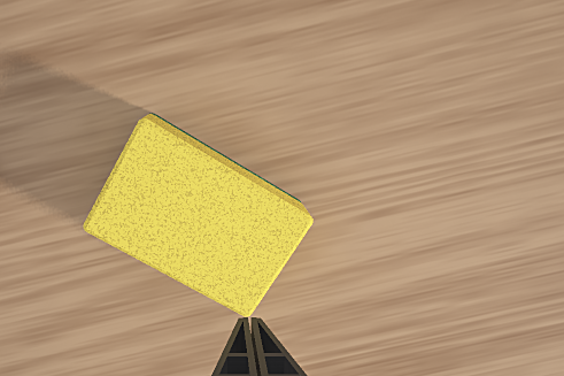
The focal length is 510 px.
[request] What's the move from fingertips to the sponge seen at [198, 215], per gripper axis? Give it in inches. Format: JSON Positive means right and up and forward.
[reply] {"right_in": -0.8, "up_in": 0.9, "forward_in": 3.0}
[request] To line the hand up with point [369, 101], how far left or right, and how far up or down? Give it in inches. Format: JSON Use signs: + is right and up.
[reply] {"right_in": 2.6, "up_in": 2.9}
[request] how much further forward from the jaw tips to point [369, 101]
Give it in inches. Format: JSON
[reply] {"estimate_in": 4.5}
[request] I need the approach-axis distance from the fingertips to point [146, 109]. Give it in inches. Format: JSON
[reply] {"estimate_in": 4.4}
